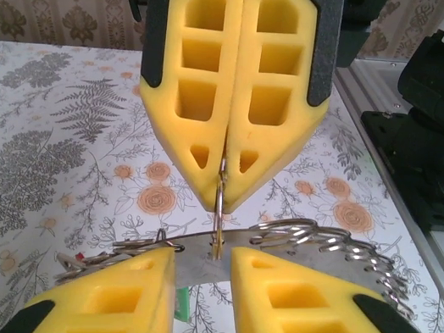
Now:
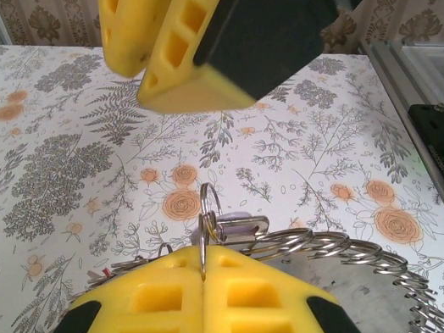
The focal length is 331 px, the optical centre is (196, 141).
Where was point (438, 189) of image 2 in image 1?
[386, 185]
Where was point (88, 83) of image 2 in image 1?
[57, 81]
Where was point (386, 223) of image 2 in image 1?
[344, 215]
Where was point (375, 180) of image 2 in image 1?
[334, 177]
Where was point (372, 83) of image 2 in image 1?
hidden
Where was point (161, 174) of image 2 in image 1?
[135, 171]
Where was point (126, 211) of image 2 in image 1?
[101, 206]
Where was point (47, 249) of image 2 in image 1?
[20, 244]
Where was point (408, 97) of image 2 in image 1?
[361, 104]
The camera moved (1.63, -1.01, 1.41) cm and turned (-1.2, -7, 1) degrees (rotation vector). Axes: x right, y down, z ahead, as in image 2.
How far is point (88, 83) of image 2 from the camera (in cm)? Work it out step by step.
Same point in image 1: (57, 81)
Lens distortion: small
With the camera's turn undone = (57, 81) rotated by (1.2, 7, -1) degrees = (101, 78)
Disparity in x = 101 − 88 = 13 px
Pixels from centre = 101 − 196 = -95 px
Depth = (focal length × move right − pixels from centre × move ahead) ÷ disparity = (331 × 1.63 − (-95) × 1.41) ÷ 13 = (539.53 − (-133.95)) ÷ 13 = 673.48 ÷ 13 = 51.8 cm
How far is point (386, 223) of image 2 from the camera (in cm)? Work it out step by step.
Same point in image 1: (344, 215)
Lens distortion: small
With the camera's turn undone = (344, 215) rotated by (1.2, 7, -1) degrees = (396, 209)
Disparity in y = 209 − 223 = -14 px
Pixels from centre = 209 − 141 = 68 px
Depth = (focal length × move down − pixels from centre × move ahead) ÷ disparity = (331 × (-1.01) − 68 × 1.41) ÷ (-14) = (-334.31 − 95.88) ÷ (-14) = -430.19 ÷ (-14) = 30.7 cm
